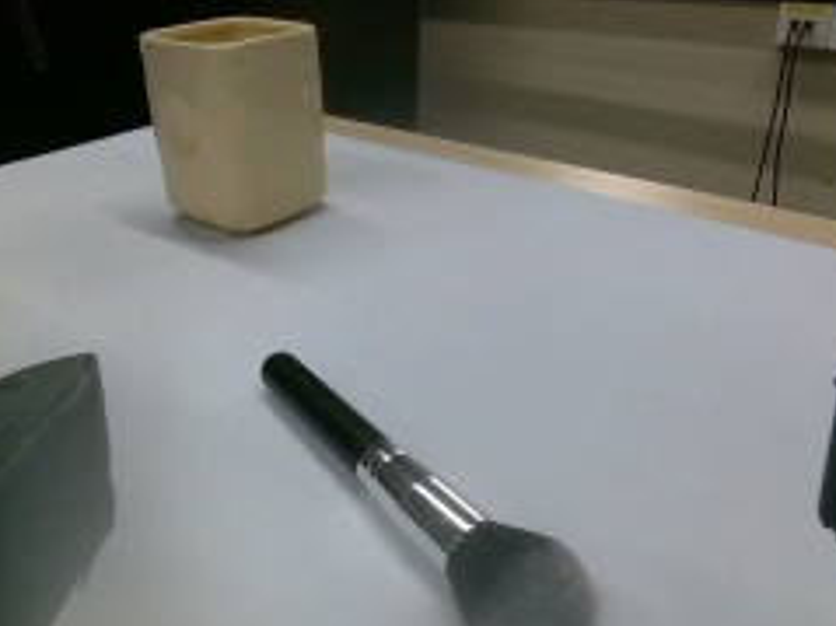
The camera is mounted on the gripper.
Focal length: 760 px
the cup at pixel (232, 68) grasp width (metres):
0.093
the cup at pixel (232, 68) / the brush handle at pixel (351, 435) distance (metres):
0.234
